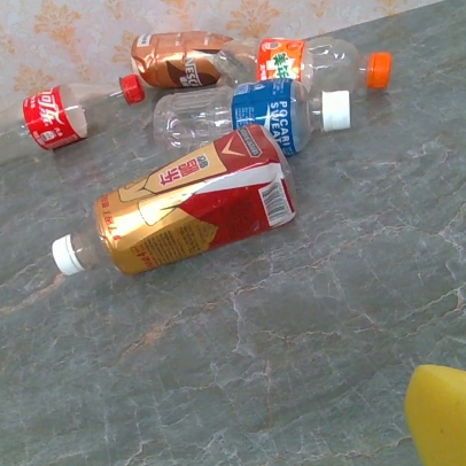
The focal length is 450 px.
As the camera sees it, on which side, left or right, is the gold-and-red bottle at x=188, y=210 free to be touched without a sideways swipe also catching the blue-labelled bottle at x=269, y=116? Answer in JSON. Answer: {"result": "left"}
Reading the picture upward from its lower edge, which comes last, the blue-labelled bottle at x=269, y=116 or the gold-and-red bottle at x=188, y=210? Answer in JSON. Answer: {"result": "the blue-labelled bottle"}
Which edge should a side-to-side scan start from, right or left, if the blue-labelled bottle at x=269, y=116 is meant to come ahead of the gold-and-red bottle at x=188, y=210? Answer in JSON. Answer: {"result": "right"}
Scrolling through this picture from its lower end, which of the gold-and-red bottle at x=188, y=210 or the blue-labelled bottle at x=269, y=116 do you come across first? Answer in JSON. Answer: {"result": "the gold-and-red bottle"}
